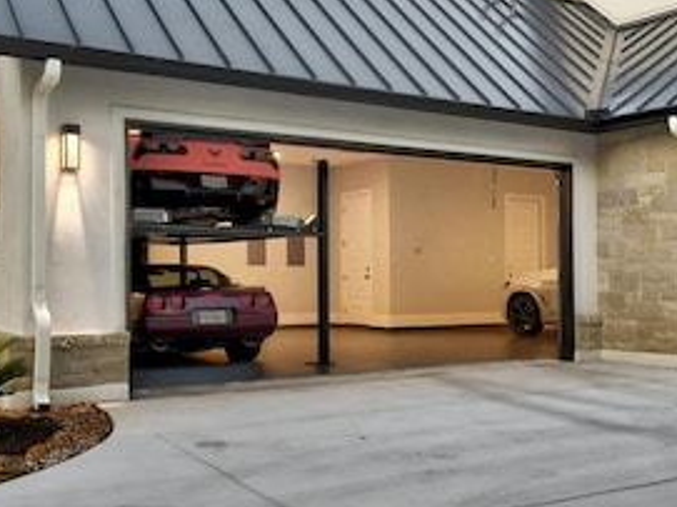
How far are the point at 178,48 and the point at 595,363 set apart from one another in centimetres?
650

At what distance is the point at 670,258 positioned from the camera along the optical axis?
9941mm

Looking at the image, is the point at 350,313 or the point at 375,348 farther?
the point at 350,313

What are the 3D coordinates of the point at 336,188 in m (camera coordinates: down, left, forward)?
(-1.45, 0.01, 18.40)

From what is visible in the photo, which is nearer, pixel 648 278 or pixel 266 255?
pixel 648 278

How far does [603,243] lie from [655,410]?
155 inches

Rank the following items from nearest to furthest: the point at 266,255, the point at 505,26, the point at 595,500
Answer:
1. the point at 595,500
2. the point at 505,26
3. the point at 266,255

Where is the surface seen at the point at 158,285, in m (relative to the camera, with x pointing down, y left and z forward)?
(0.46, 2.55, 12.40)

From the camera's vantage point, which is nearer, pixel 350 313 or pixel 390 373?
pixel 390 373

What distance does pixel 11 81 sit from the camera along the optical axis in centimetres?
827

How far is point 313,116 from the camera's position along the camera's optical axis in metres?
9.14

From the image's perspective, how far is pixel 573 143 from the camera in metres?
10.9

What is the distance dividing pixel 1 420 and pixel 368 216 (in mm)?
10821

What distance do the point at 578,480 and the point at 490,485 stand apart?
1.86ft

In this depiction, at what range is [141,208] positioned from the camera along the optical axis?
9309mm

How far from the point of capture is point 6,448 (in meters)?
6.53

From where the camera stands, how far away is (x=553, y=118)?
33.1 ft

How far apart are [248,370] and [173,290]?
1656 millimetres

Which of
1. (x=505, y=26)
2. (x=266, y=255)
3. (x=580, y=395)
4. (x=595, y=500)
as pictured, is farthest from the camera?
(x=266, y=255)

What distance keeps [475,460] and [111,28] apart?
530 centimetres

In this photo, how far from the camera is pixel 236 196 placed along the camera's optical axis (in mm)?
9858

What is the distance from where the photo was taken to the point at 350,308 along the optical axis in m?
18.0

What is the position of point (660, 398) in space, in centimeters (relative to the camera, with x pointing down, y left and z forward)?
(145, -322, 797)
